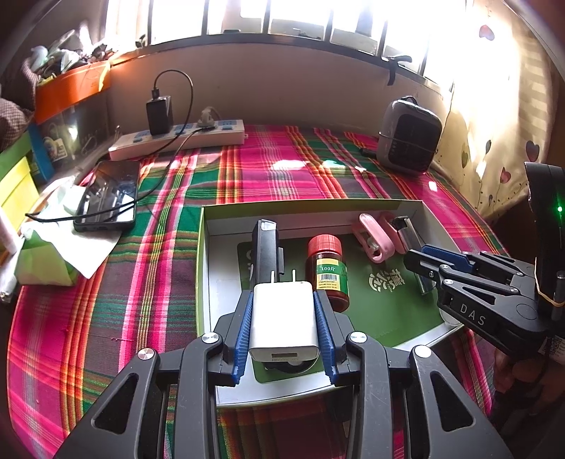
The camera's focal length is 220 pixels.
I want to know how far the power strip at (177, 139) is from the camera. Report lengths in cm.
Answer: 30.4 cm.
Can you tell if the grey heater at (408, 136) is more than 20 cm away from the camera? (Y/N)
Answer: Y.
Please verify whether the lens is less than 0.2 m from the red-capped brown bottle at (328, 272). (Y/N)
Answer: Y.
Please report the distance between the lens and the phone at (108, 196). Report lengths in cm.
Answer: 19.1 cm.
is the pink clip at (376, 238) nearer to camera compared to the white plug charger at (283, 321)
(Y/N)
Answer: N.
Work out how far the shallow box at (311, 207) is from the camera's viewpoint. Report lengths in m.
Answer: 0.192 m.
